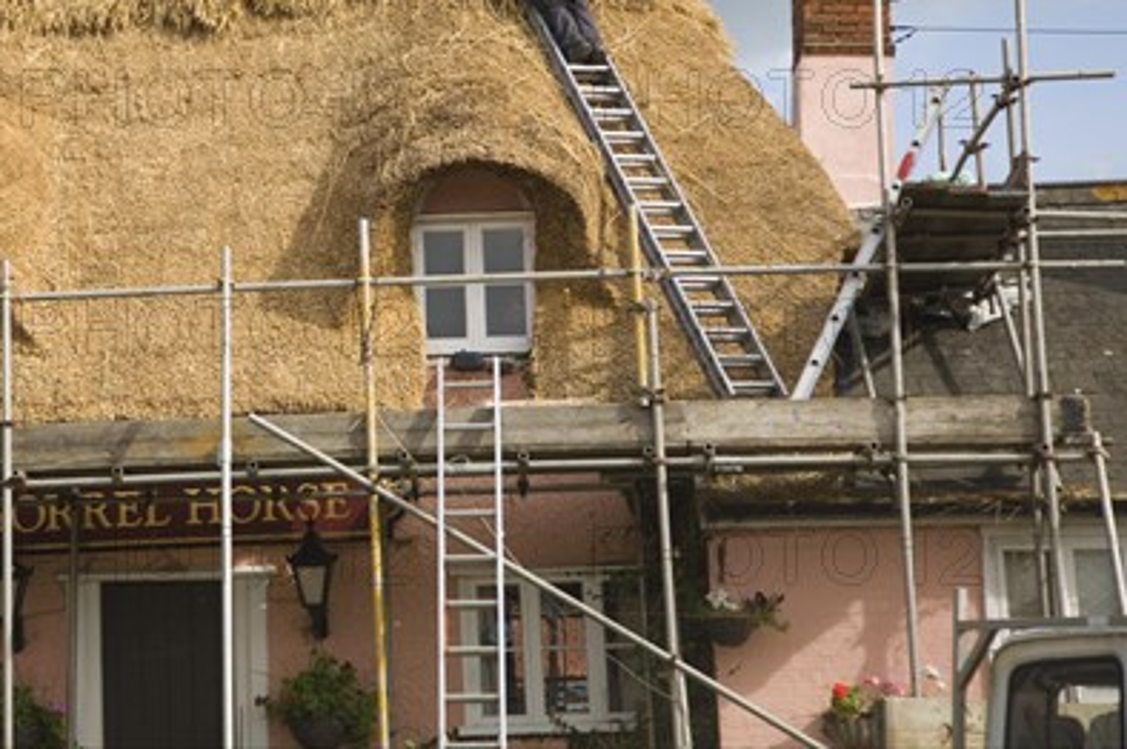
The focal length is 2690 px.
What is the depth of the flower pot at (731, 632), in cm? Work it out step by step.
Edge pixels: (706, 625), (757, 625)
Physical size ≈ 31.4 cm
Apparent size = 757 - 706 = 51 px
Distance = focal length × physical size / apparent size = 2690 × 31.4 / 51 = 1656.2 cm
